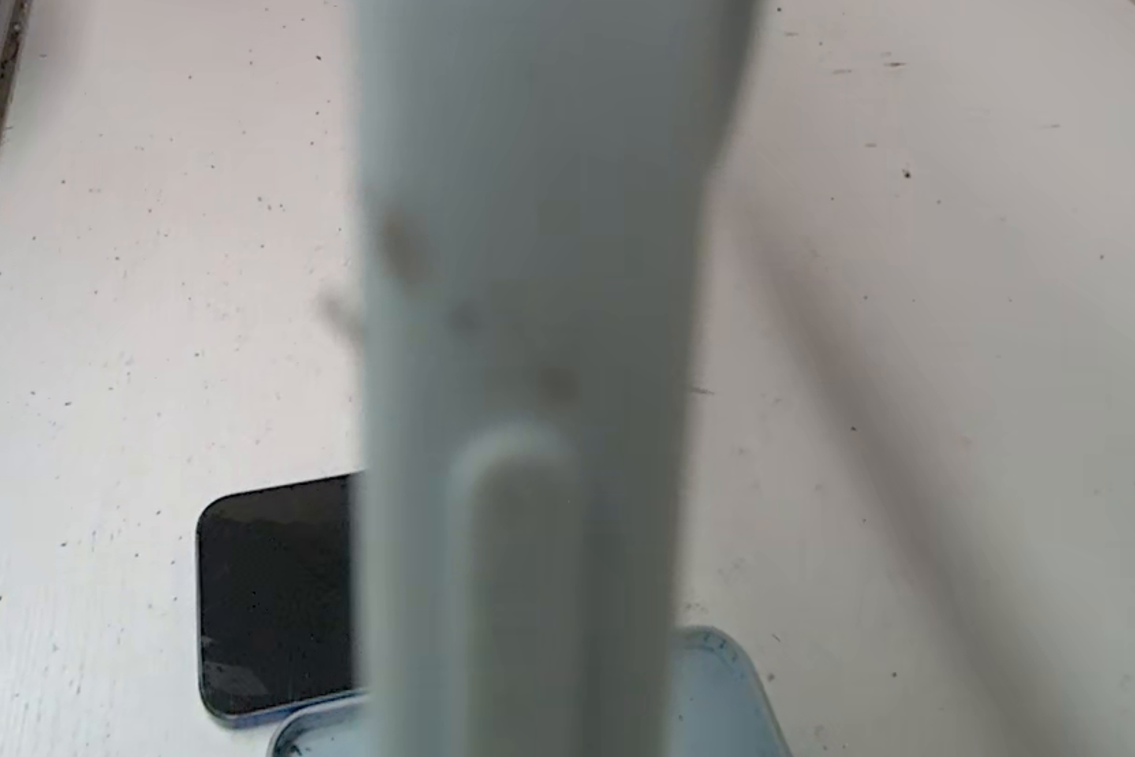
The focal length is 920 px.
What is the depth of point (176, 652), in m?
0.29
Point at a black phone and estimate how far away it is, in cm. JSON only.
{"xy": [269, 537], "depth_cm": 30.7}
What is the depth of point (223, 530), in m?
0.31
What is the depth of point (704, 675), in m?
0.30
